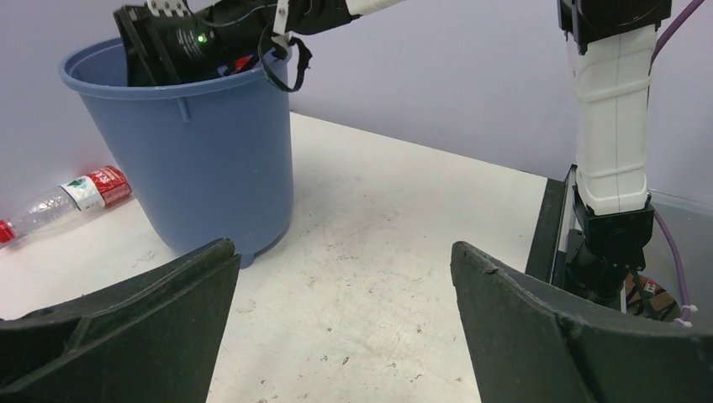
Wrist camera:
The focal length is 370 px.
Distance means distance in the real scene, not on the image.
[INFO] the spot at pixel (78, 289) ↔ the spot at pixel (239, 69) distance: 37.2 cm
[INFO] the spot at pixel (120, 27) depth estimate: 35.3 cm
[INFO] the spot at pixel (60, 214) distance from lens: 57.0 cm
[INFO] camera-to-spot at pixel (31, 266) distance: 51.5 cm
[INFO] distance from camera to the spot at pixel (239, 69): 38.8 cm
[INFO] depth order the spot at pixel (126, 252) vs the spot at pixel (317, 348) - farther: The spot at pixel (126, 252)
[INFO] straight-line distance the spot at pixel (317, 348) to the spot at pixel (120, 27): 39.5 cm
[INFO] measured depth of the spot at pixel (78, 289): 48.5 cm
